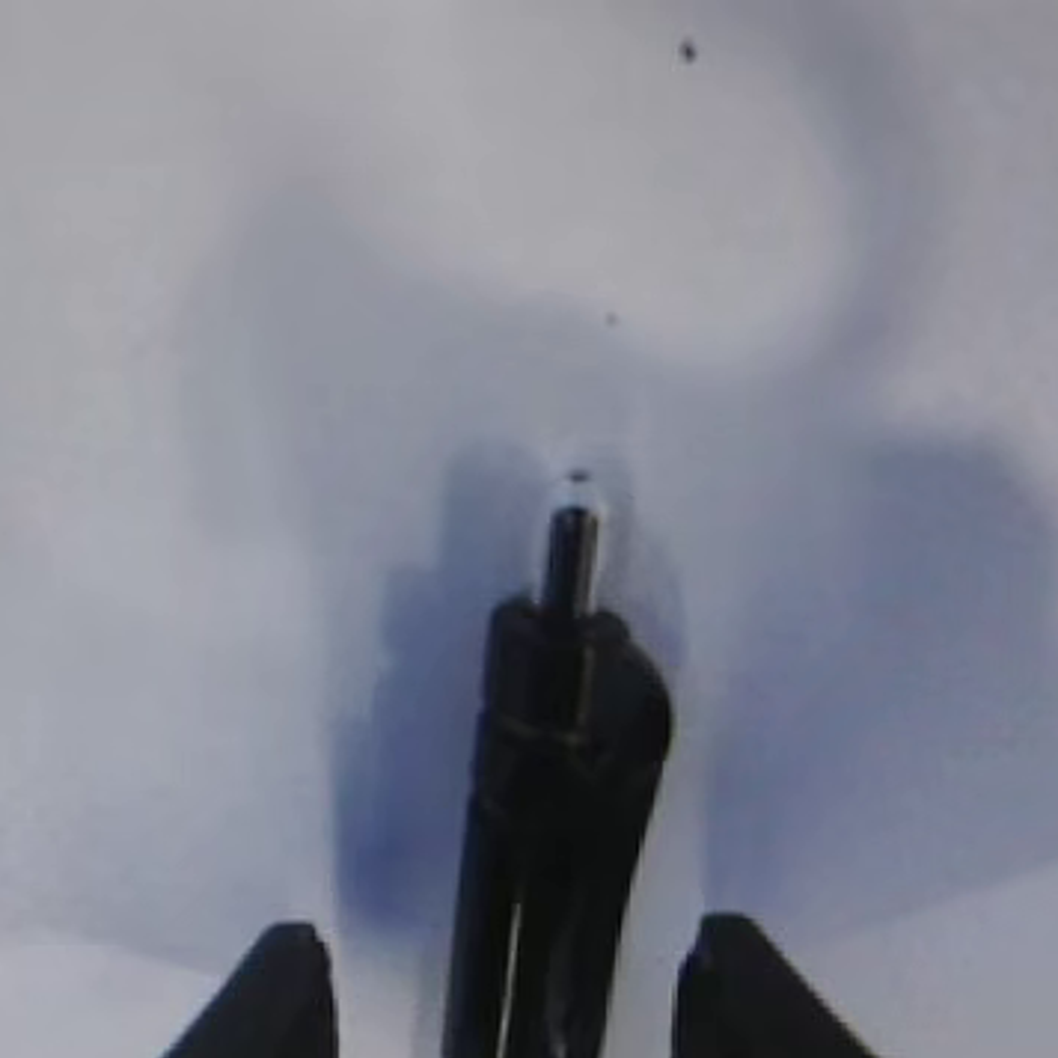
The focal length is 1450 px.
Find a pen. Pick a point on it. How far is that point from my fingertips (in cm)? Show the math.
Where the fingertips would meet: pixel (493, 961), depth ≈ 12.1 cm
Pen: pixel (578, 714), depth ≈ 11.6 cm
Ahead = object depth − fingertip depth = 11.6 − 12.1 = -0.5 cm
Right of the fingertips ≈ 0.7 cm
Down from the fingertips ≈ -2.1 cm
Total distance = √(ahead² + right² + down²) = √((-0.5)² + 0.7² + (-2.1)²) = 2.3 cm
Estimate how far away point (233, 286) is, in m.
0.114
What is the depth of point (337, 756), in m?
0.129
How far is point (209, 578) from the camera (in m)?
0.123
